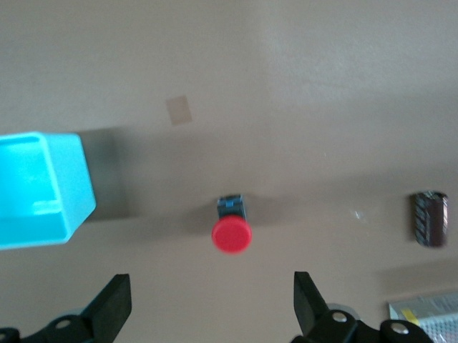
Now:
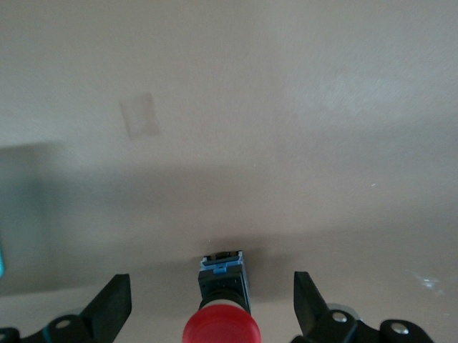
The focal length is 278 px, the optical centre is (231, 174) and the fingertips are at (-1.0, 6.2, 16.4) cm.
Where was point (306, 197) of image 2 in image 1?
[283, 162]
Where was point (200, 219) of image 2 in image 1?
[217, 175]
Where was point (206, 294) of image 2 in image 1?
[222, 216]
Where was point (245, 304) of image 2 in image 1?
[245, 221]
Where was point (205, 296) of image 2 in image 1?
[222, 217]
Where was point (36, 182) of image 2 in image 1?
[113, 152]
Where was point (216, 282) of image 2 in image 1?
[227, 211]
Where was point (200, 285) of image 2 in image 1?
[218, 211]
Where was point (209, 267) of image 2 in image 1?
[222, 203]
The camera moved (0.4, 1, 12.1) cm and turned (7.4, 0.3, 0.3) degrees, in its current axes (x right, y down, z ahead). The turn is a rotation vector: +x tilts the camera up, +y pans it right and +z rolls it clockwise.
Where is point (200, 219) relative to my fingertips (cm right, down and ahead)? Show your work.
Same point in image 1: (217, 175)
Lens distortion: small, but the parallax is too slight for a reliable depth
Depth by eye ≈ 20.3 cm
Right of the camera = (x - centre x) · depth / focal length = (200 - 231) · 20.3 / 278 = -2.3 cm
Down from the camera = (y - centre y) · depth / focal length = (219 - 174) · 20.3 / 278 = 3.3 cm
Offset = (right, down, depth) - fingertips = (-2.3, 3.3, 20.3) - (-1.0, 6.2, 16.4) = (-1.3, -2.9, 3.9) cm
Between the fingers? no
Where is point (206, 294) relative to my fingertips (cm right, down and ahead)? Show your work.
Same point in image 1: (222, 216)
Lens distortion: small
Without the rotation = (222, 216) rotated by (-7.4, -0.3, -0.3) degrees = (221, 254)
Parallax in y = 254 - 294 = -40 px
Pixels from centre = 254 - 174 = 80 px
Depth = (focal length · move down - pixels from centre · move ahead) / parallax = (278 · 1 - 80 · 12.1) / (-40) = (278 - 968) / (-40) = -690 / (-40) = 17.2 cm
Right of the camera = (x - centre x) · depth / focal length = (206 - 231) · 17.2 / 278 = -1.5 cm
Down from the camera = (y - centre y) · depth / focal length = (294 - 174) · 17.2 / 278 = 7.4 cm
Offset = (right, down, depth) - fingertips = (-1.5, 7.4, 17.2) - (-1.0, 6.2, 16.4) = (-0.5, 1.2, 0.8) cm
Between the fingers? maybe
